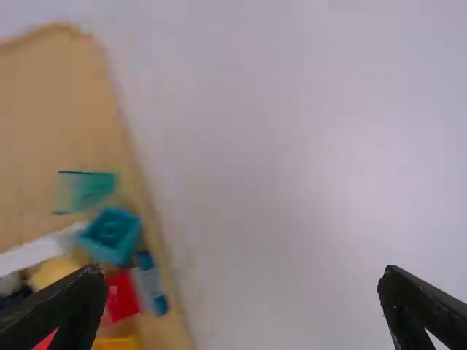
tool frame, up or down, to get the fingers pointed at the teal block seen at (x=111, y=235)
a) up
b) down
b) down
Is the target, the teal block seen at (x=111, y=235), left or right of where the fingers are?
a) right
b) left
b) left
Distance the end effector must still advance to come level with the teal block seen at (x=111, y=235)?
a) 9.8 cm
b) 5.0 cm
a) 9.8 cm
